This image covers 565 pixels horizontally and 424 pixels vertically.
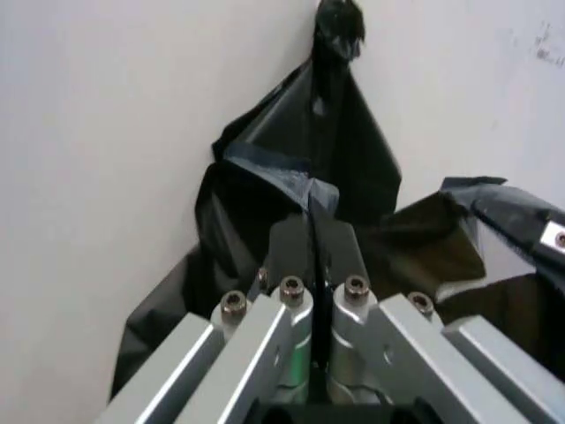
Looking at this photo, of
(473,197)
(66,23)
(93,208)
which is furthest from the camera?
(93,208)

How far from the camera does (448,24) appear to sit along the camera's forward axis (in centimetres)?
48.3

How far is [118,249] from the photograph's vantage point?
37.5cm

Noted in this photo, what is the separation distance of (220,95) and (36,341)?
1.108 ft

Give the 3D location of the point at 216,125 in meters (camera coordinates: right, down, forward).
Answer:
(-0.087, -0.088, 0.379)

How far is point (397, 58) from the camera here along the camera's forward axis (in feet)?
1.518

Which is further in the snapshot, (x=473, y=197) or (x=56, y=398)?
(x=56, y=398)

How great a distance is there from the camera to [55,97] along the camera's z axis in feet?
0.985

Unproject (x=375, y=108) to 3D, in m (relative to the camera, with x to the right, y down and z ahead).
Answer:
(0.155, -0.132, 0.474)

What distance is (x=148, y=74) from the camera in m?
0.328

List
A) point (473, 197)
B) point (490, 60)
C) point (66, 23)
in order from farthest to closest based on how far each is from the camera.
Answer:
point (490, 60)
point (66, 23)
point (473, 197)

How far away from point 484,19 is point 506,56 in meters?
0.101

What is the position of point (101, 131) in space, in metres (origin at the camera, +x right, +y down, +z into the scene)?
(-0.209, -0.072, 0.326)

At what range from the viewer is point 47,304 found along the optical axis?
0.360m

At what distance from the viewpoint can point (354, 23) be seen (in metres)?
0.374

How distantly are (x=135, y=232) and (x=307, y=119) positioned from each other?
258mm

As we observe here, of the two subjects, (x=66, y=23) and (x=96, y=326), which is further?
(x=96, y=326)

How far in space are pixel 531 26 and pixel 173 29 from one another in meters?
0.681

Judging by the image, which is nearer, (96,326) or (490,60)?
(96,326)

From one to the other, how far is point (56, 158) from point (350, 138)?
1.237ft

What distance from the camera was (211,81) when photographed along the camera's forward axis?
359mm

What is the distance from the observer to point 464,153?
1.982 ft

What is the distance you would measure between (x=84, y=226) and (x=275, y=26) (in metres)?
0.306
